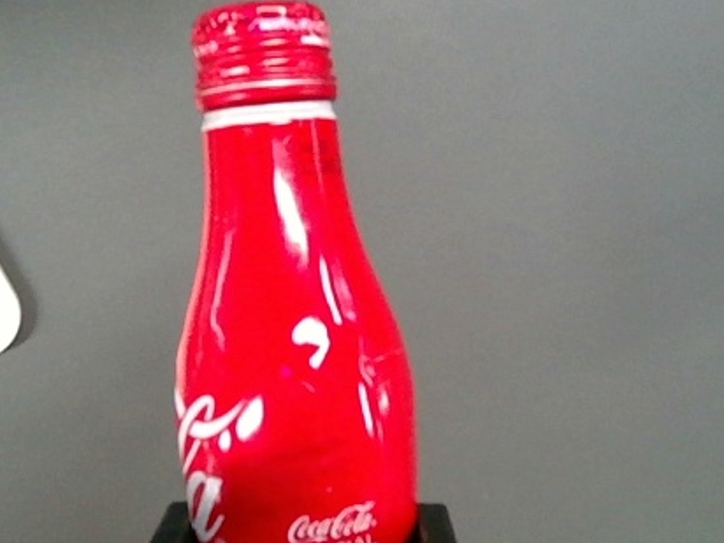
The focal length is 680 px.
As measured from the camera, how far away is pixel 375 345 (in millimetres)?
131

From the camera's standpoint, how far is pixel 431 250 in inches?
20.41

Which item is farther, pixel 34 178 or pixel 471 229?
pixel 471 229

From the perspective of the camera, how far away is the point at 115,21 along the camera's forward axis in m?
0.455

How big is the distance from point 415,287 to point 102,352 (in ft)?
0.793

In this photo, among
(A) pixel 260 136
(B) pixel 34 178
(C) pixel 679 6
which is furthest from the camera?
(C) pixel 679 6

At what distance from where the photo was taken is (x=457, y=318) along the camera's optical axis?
534 mm

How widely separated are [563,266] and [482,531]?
240 millimetres

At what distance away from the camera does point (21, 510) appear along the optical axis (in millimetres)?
518

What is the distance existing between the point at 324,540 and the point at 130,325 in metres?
0.408

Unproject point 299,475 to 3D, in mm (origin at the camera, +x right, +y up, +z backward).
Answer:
(-12, -38, -124)

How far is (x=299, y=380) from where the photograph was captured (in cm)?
12.4

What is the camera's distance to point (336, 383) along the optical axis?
126mm

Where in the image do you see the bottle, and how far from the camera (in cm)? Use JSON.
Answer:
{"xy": [290, 392], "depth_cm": 12.4}

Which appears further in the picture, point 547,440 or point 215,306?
point 547,440

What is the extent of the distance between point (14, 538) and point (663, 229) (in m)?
0.573

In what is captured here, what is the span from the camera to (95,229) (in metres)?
0.481

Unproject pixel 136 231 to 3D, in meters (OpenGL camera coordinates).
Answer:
(-0.163, 0.029, -0.485)
